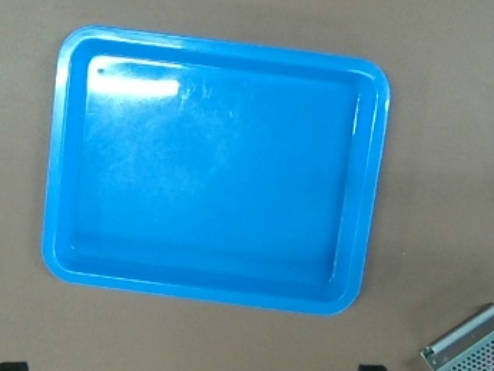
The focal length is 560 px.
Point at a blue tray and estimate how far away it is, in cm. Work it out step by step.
Pixel: (215, 165)
Edges: (51, 150), (376, 191)
Apparent span = √((376 − 51)² + (191 − 150)²) = 328 px
True span ≈ 33.2 cm
Depth = focal length × true span / apparent span = 560 × 33.2 / 328 = 56.7 cm
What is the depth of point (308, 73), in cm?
56.9
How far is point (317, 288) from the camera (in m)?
0.59
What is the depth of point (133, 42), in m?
0.55
